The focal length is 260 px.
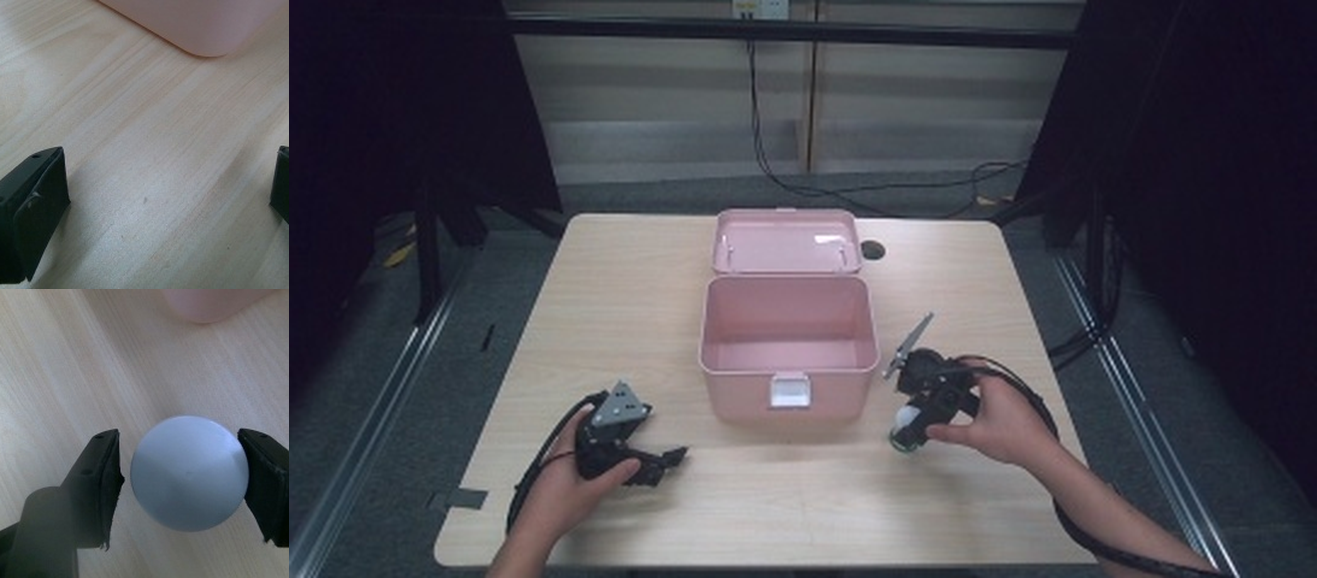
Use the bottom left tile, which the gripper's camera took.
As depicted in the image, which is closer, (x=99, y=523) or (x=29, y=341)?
(x=99, y=523)

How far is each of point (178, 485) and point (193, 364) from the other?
0.08m

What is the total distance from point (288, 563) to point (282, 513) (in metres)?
0.10

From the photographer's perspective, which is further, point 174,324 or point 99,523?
point 174,324

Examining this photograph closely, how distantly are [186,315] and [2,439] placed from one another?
124mm

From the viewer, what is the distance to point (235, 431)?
0.14m

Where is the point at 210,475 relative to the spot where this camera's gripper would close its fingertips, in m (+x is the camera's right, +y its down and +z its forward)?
(0.008, 0.007, -0.029)

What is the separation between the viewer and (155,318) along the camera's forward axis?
140mm

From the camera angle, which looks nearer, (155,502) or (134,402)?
(155,502)

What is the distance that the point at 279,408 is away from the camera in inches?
5.39

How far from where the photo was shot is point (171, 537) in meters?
0.15

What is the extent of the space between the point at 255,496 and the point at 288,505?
0.01m

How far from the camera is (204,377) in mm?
140

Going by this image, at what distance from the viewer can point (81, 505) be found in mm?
73

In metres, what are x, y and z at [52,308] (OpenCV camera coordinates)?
(-0.051, -0.069, 0.146)

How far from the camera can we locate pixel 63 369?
0.482ft

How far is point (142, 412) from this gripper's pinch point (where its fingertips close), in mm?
40

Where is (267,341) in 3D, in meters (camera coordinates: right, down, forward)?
(0.065, -0.049, 0.135)

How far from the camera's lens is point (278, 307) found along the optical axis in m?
0.13

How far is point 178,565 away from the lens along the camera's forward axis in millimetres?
148

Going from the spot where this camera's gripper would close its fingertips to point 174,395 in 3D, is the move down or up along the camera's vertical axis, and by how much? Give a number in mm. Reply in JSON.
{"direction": "up", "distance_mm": 27}

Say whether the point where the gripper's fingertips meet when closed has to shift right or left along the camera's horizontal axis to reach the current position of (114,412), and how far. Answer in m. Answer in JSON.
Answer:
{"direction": "left", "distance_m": 0.029}

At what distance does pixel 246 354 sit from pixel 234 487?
8.4 cm

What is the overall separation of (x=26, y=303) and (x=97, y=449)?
110mm

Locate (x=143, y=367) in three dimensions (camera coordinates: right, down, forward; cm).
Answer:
(0.0, -3.6, 14.2)
